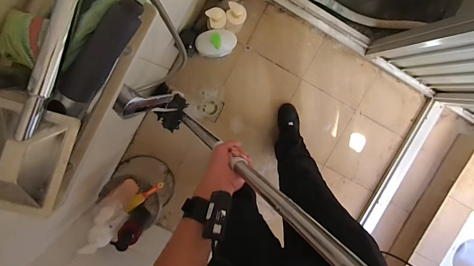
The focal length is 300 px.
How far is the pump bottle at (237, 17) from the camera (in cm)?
118.2
